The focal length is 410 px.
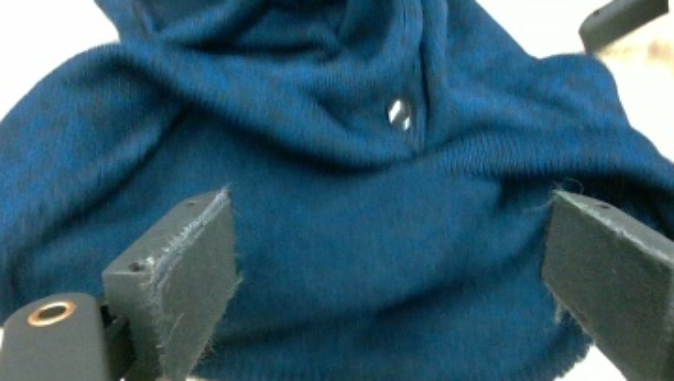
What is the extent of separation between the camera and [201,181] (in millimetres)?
158

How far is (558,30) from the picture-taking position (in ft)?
0.757

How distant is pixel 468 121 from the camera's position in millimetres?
162

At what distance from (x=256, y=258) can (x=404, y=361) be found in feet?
0.185

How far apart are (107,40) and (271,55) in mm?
93

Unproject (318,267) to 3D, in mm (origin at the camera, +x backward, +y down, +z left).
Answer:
(-129, 24, 6)

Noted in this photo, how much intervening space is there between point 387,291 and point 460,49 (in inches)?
5.25

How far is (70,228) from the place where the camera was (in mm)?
143

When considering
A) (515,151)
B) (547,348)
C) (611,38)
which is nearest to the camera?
(547,348)

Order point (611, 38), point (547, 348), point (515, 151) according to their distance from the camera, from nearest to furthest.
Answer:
point (547, 348), point (515, 151), point (611, 38)

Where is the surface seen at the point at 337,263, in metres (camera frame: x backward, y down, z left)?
(-0.130, 0.023, 0.000)

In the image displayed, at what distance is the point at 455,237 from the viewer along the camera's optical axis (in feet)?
0.438

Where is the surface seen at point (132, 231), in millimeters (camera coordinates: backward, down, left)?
(-146, 14, 72)

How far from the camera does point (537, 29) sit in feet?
0.760

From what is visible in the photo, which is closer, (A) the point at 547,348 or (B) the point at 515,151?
(A) the point at 547,348

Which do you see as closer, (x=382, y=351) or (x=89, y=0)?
(x=382, y=351)

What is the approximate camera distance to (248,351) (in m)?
0.127

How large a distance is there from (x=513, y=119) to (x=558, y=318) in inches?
3.00

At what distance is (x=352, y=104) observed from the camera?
16.5cm

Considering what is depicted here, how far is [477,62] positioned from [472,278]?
11.1cm

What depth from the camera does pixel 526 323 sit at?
0.413 ft

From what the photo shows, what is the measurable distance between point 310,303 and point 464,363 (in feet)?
0.162

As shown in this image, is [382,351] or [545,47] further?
[545,47]
